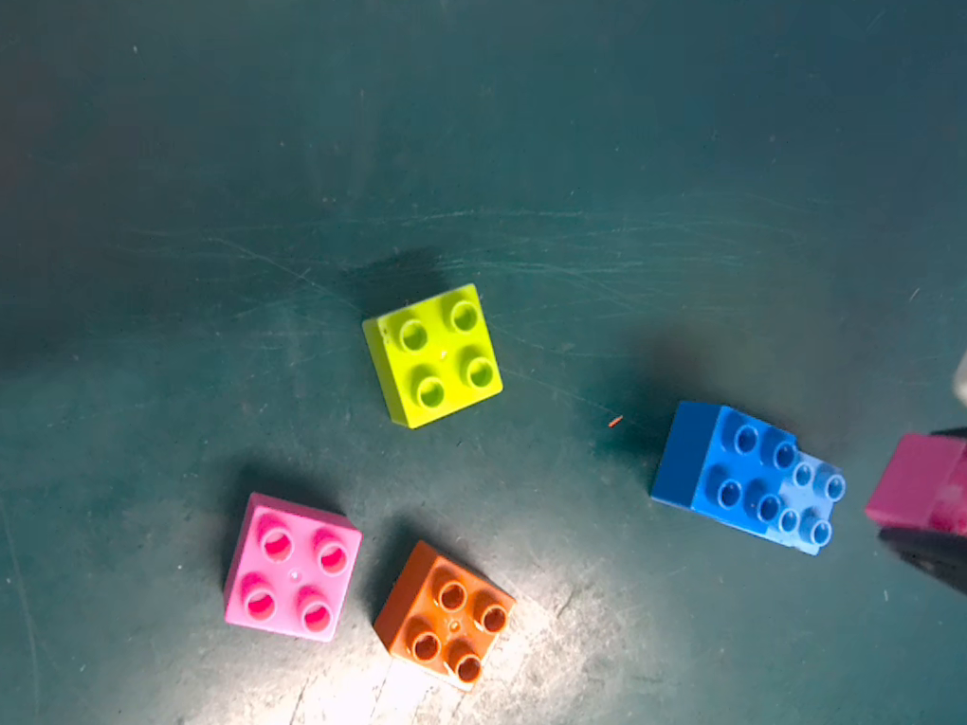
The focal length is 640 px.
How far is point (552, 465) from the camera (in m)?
0.217
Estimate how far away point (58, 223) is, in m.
0.168
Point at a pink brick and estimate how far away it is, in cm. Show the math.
Position in the image: (939, 489)
Edges: (936, 529), (947, 437)
Size in pixels = √((947 - 936)² + (529 - 437)²) = 93 px
Actual size ≈ 2.9 cm
Distance from the camera = focal length × actual size / size in pixels = 640 × 2.9 / 93 = 20.0 cm
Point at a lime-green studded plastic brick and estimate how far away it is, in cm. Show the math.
Position in the image: (427, 343)
Edges: (380, 378), (489, 340)
Size in pixels = √((489 - 380)² + (378 - 340)²) = 115 px
Actual size ≈ 3.4 cm
Distance from the camera = focal length × actual size / size in pixels = 640 × 3.4 / 115 = 18.9 cm
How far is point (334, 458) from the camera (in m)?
0.195
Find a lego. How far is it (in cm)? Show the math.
Position in the image: (301, 544)
Edges: (275, 631), (308, 508)
Size in pixels = √((308 - 275)² + (631 - 508)²) = 127 px
Actual size ≈ 3.4 cm
Distance from the camera = focal length × actual size / size in pixels = 640 × 3.4 / 127 = 17.1 cm
